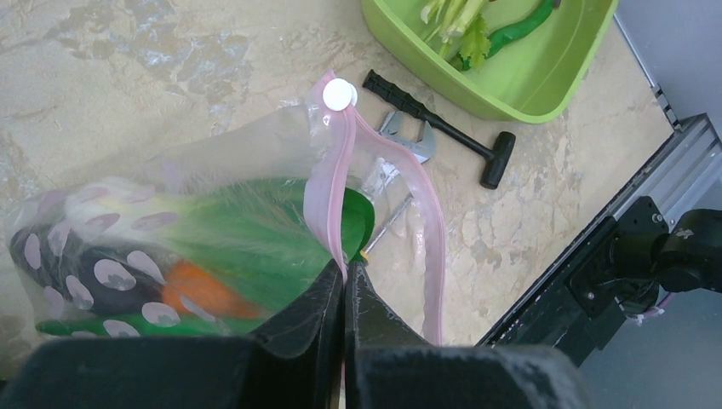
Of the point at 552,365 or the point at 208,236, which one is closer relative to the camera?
the point at 552,365

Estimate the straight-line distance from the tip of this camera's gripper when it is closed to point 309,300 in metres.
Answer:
0.051

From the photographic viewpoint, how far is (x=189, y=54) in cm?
36.3

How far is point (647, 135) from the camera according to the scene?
0.563 meters

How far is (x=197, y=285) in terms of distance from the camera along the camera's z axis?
265 mm

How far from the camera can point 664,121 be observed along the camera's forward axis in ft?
1.896

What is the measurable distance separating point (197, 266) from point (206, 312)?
3.4 centimetres

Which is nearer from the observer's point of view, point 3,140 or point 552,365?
point 552,365

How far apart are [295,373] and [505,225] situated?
466 millimetres

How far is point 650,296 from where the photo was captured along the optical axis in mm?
518

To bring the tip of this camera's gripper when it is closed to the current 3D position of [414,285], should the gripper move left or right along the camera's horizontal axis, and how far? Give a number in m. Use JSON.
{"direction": "right", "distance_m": 0.063}

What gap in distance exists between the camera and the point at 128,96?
1.128 feet

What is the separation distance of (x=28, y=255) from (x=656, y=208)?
0.749m

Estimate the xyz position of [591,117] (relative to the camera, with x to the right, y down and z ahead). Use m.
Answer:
(0.326, -0.128, 0.527)

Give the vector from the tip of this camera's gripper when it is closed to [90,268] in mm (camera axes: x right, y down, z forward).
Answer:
(-200, 23, 125)

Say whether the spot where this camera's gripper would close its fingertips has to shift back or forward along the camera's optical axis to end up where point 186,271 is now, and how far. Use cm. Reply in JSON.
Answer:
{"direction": "forward", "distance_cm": 11.8}

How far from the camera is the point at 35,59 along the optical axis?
0.323m

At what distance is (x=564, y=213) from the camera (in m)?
0.502

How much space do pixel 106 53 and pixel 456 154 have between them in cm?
38.0

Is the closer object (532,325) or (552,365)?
(552,365)

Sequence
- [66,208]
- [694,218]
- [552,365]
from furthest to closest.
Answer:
[694,218]
[66,208]
[552,365]

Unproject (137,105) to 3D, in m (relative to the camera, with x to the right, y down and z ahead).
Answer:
(-0.217, -0.096, 0.346)

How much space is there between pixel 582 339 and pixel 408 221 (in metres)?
0.298

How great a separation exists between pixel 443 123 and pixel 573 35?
0.707 feet

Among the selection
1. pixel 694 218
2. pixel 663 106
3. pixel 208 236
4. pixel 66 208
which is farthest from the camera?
pixel 663 106

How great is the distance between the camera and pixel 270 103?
38.4cm

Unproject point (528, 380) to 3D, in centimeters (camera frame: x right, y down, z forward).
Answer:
(1.4, 1.5, 3.1)
